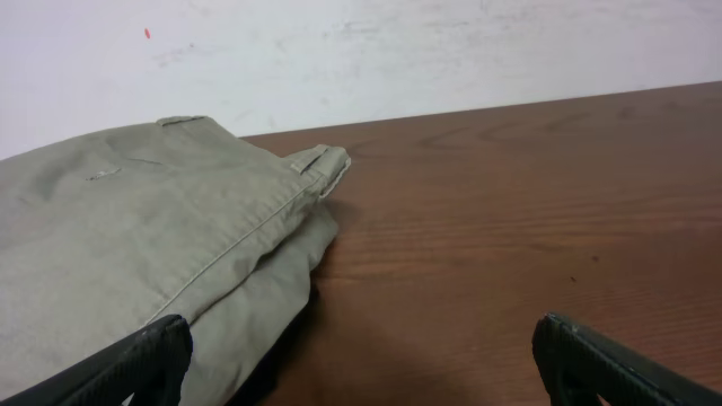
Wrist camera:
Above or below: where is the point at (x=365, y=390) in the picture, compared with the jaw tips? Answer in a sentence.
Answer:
In the picture, the point at (x=365, y=390) is below the jaw tips.
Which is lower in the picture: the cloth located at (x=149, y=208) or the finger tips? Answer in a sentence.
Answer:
In the picture, the finger tips appear lower than the cloth located at (x=149, y=208).
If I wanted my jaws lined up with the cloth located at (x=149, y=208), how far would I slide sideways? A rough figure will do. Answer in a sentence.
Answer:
The lateral shift required before the jaws line up with the cloth located at (x=149, y=208) is 13cm to the left.
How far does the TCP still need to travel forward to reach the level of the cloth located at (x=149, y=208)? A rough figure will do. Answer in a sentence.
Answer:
Moving straight along its axis, the tool tip reaches the level of the cloth located at (x=149, y=208) after 12cm.
